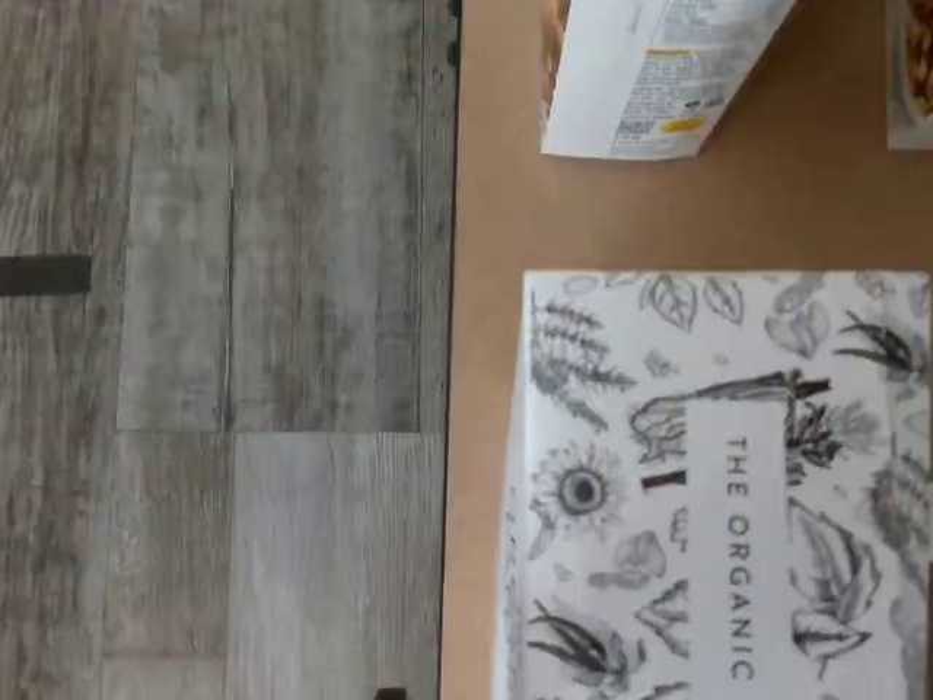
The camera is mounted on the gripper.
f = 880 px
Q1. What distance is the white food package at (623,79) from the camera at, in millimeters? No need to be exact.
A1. 260

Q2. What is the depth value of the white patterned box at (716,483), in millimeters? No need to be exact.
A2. 132

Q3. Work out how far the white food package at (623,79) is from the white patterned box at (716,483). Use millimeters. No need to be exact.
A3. 164

